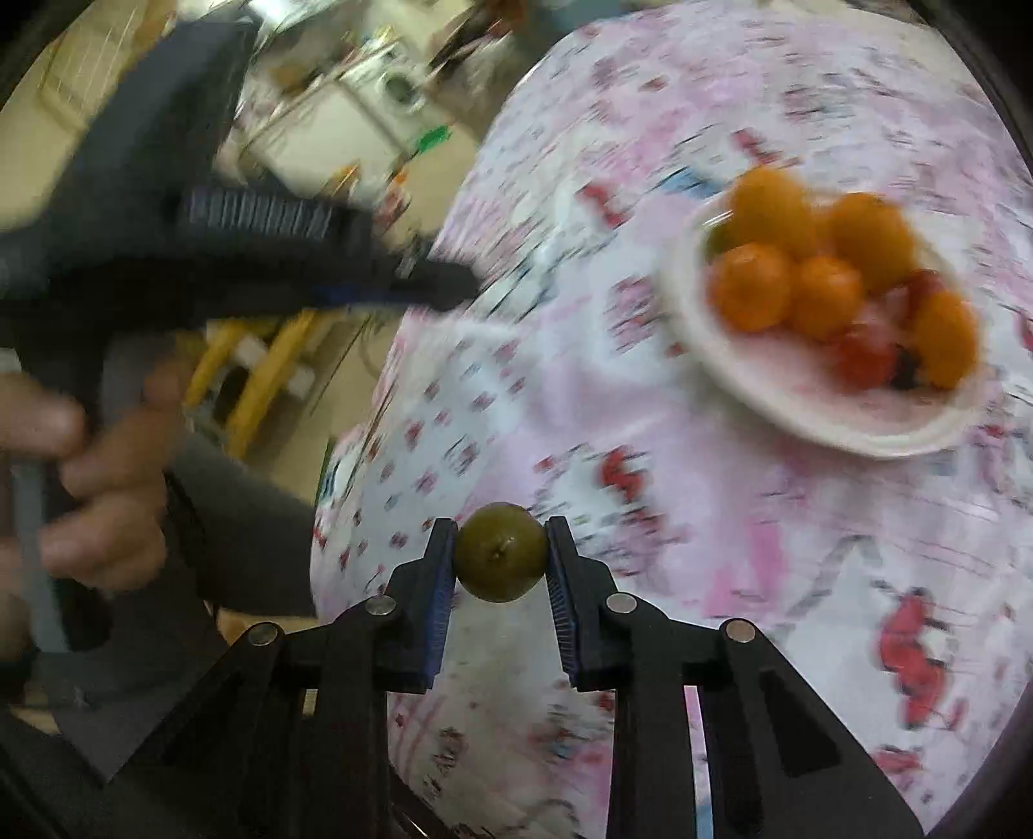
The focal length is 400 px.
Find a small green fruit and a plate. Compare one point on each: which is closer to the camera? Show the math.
Small green fruit: pixel (500, 551), depth: about 10.5 cm
Plate: pixel (806, 413), depth: about 13.0 cm
Compare the depths: 10.5 < 13.0
Closer: small green fruit
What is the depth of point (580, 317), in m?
0.205
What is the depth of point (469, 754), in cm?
12.7
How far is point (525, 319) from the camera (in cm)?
21.4
